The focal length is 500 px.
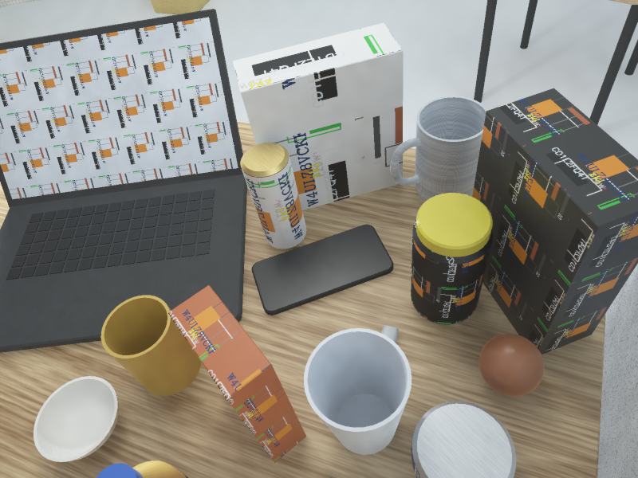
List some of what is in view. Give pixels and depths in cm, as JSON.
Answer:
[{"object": "cup", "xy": [359, 387], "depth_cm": 48.0}, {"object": "can", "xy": [274, 194], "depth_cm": 53.7}, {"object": "ball", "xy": [511, 365], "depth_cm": 43.7}, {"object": "mug", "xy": [441, 154], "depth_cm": 56.3}]

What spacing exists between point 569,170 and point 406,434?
27.4 cm

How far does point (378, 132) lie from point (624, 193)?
29.2 centimetres

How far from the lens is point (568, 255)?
377 mm

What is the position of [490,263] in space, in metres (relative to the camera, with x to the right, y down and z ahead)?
(0.178, 0.025, 0.516)

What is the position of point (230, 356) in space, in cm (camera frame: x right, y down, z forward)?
(-6.3, 8.4, 35.3)

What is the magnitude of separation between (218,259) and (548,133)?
38.8cm

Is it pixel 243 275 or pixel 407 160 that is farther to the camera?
pixel 407 160

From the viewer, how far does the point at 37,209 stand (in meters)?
0.704

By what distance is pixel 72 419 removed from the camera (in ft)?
1.677

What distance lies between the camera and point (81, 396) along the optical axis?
0.518 meters

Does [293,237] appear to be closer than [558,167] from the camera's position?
No

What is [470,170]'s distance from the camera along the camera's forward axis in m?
0.583

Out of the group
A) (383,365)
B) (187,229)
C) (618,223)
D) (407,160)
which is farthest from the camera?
(407,160)

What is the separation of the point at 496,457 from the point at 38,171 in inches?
26.45

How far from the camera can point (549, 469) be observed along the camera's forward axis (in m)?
0.430

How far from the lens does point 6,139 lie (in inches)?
26.95

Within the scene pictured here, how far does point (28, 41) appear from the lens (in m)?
0.645
